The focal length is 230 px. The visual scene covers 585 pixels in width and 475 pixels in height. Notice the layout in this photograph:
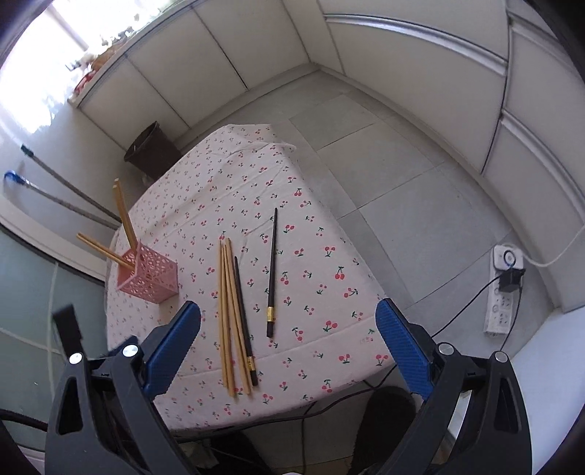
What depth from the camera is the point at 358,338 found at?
0.767 ft

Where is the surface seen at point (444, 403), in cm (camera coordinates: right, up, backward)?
(4.5, -4.7, -4.0)

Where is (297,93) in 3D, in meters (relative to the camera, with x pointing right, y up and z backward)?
(0.046, 0.777, -1.001)

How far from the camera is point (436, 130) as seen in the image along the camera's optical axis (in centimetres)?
49.7

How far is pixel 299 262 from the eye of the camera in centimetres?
30.5

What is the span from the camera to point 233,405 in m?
0.25

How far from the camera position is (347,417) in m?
0.41

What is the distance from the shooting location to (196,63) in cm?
80.4

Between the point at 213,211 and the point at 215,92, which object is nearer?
the point at 213,211

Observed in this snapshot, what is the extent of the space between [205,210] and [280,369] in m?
0.33

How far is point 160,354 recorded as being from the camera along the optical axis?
2.67 inches

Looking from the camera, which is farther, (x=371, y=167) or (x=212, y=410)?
(x=371, y=167)

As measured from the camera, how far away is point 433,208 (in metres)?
0.51

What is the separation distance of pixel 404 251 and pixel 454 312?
0.20 m

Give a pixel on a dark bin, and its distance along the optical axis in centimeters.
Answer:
(150,150), 86.3 centimeters

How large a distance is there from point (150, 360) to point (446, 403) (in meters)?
0.10

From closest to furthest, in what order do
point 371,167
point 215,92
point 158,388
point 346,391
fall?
1. point 158,388
2. point 346,391
3. point 371,167
4. point 215,92

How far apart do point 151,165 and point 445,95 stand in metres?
1.21
